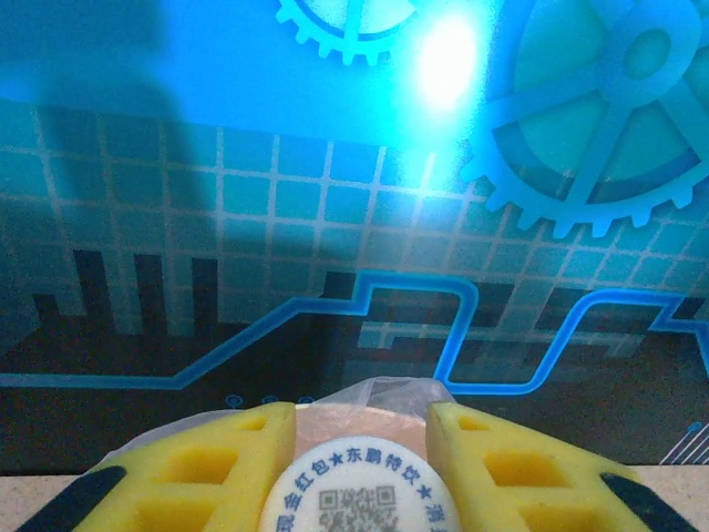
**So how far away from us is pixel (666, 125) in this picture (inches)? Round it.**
about 13 inches

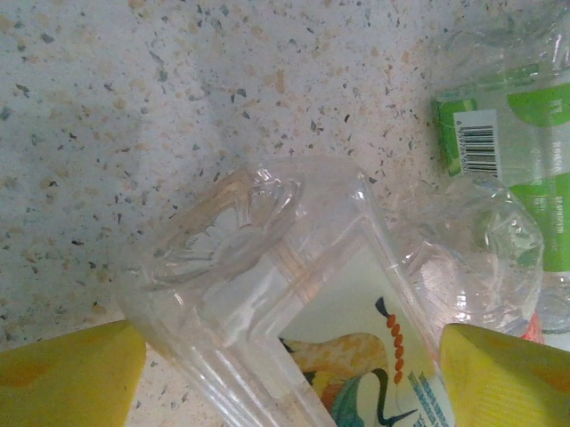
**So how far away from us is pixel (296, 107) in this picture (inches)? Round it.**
about 5 inches

